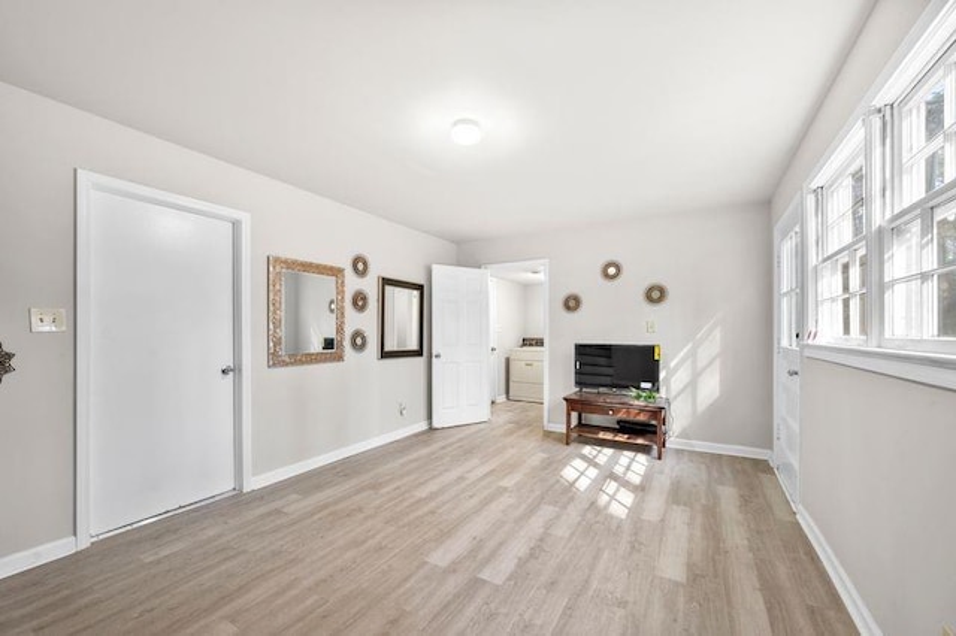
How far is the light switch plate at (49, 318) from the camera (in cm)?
212.3
